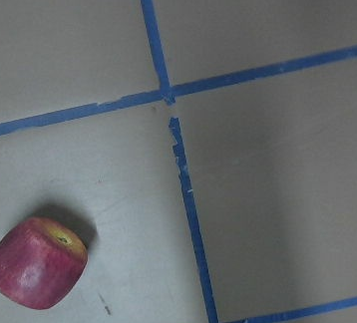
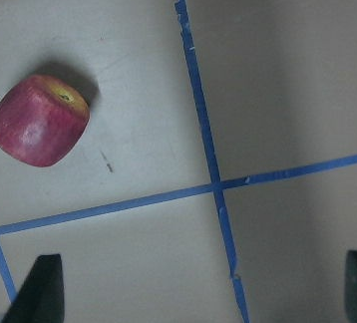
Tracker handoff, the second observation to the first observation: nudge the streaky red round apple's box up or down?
Down

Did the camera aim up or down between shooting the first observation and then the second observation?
Down

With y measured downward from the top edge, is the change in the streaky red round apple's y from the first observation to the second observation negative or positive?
Negative

